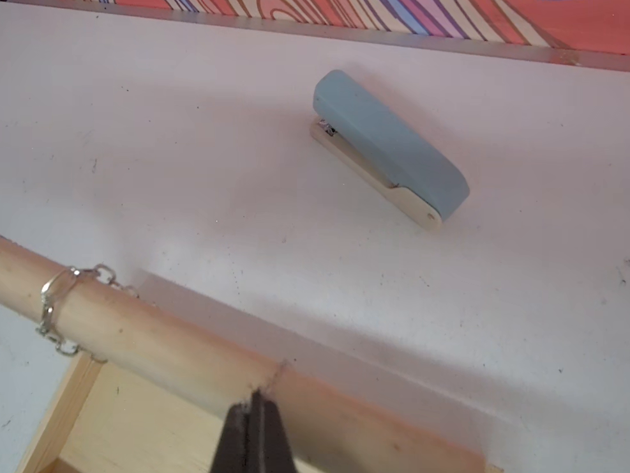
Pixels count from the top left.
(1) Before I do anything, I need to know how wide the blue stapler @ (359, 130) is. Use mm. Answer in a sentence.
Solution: For the blue stapler @ (359, 130), the width is 61 mm.
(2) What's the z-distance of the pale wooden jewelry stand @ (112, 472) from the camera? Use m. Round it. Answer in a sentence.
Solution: The pale wooden jewelry stand @ (112, 472) lies at roughly 0.33 m from the camera.
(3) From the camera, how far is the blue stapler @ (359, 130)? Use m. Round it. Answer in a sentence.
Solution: Looking through the camera, the blue stapler @ (359, 130) is about 0.36 m away.
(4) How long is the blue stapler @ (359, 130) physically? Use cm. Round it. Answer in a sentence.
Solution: The length of the blue stapler @ (359, 130) is about 15 cm.
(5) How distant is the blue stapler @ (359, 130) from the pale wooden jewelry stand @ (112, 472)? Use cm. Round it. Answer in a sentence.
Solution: distance from the pale wooden jewelry stand @ (112, 472) to the blue stapler @ (359, 130) is roughly 32 cm
